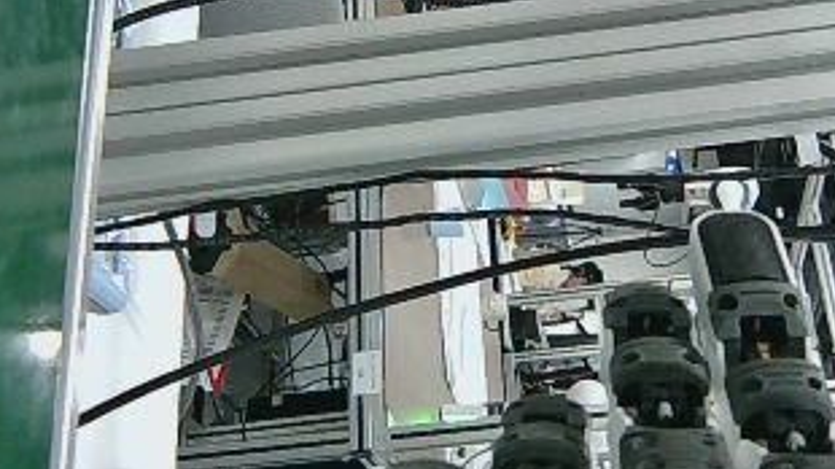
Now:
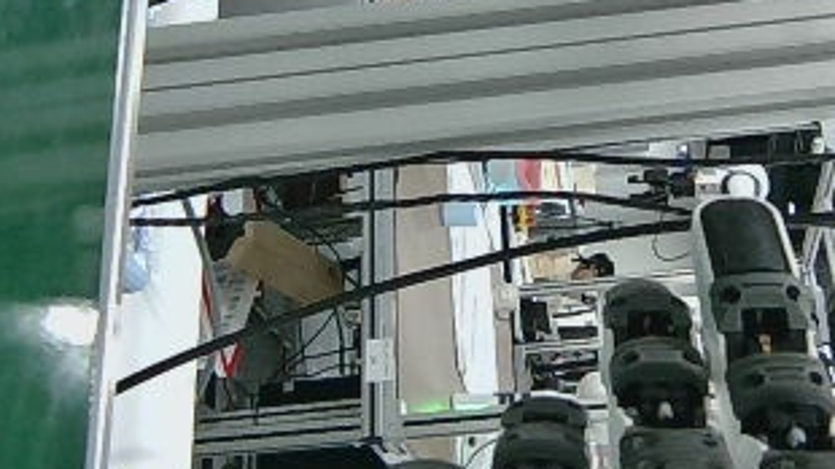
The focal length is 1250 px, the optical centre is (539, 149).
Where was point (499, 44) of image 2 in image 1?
[483, 59]
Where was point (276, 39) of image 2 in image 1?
[256, 56]
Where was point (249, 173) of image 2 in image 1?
[231, 195]
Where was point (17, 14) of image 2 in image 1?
out of view
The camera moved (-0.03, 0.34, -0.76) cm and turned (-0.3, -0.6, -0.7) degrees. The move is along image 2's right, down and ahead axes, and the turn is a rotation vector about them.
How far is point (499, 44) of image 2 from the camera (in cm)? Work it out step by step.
Match in image 1: (483, 59)
Lens distortion: small
With the camera's turn undone = (483, 59) rotated by (0.3, 0.6, 0.7) degrees = (497, 52)
Disparity in y = 52 − 44 = 8 px, too small to triangulate
Depth by eye ≈ 49.1 cm
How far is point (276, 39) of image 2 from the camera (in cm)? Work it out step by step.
Match in image 1: (256, 56)
Lens distortion: small
With the camera's turn undone = (256, 56) rotated by (0.3, 0.6, 0.7) degrees = (271, 46)
Disparity in y = 46 − 39 = 7 px, too small to triangulate
Depth by eye ≈ 50.3 cm
